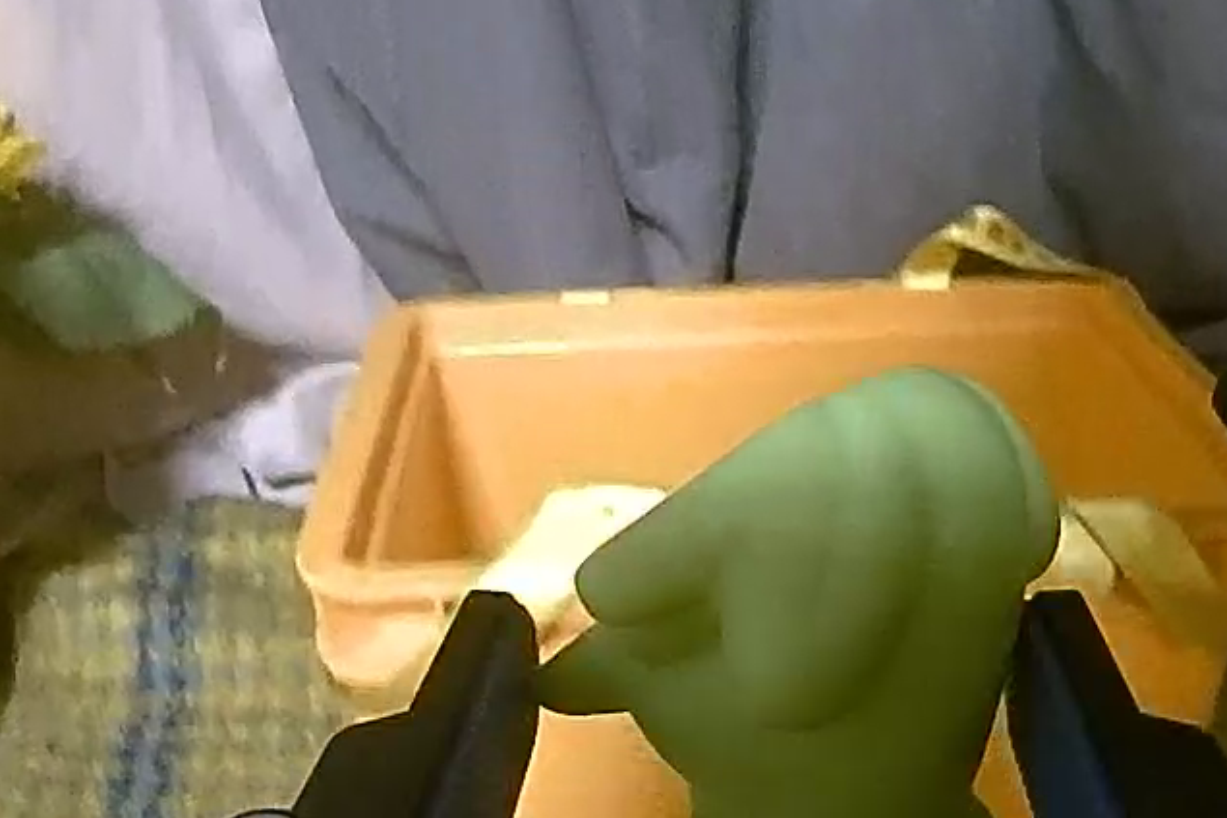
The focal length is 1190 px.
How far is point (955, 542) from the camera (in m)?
0.108
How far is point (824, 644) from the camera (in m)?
0.104
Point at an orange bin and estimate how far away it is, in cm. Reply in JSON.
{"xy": [478, 409], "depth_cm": 44.5}
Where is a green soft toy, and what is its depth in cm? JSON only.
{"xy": [800, 627], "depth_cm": 10.4}
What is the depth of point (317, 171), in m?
0.532
